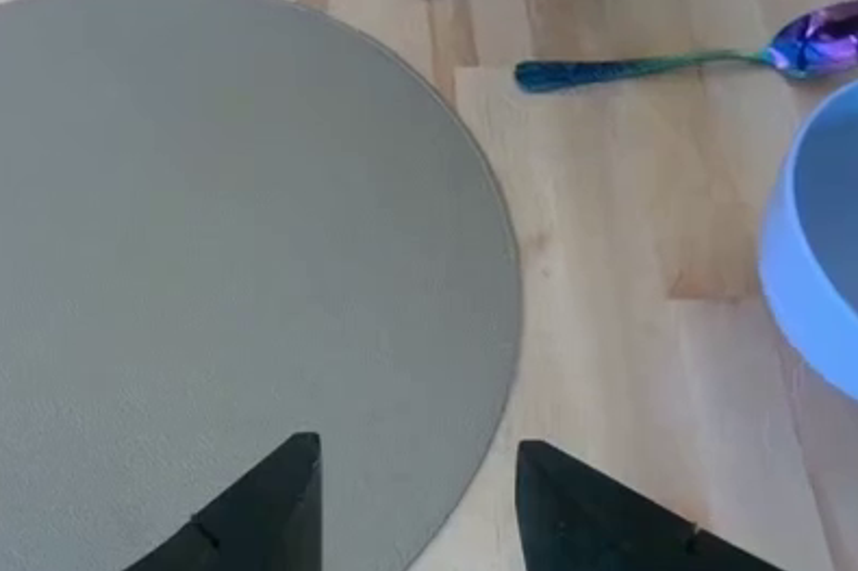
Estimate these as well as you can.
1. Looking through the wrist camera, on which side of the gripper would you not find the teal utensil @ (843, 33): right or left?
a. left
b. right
a.
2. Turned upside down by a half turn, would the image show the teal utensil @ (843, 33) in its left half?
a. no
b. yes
b.
